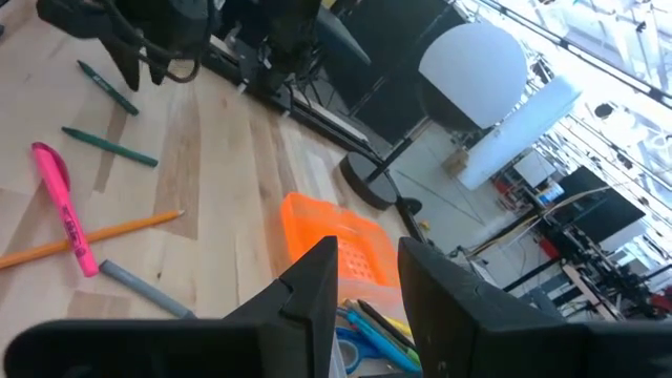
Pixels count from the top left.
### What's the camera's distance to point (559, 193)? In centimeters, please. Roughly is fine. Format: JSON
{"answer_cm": 302}

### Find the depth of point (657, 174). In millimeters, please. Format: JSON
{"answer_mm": 3718}

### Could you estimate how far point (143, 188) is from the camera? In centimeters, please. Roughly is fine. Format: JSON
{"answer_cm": 34}

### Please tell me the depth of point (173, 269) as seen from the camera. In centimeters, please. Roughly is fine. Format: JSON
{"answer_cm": 31}

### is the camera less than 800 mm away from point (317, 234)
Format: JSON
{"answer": true}

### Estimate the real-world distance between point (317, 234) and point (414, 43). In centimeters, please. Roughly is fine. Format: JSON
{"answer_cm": 385}

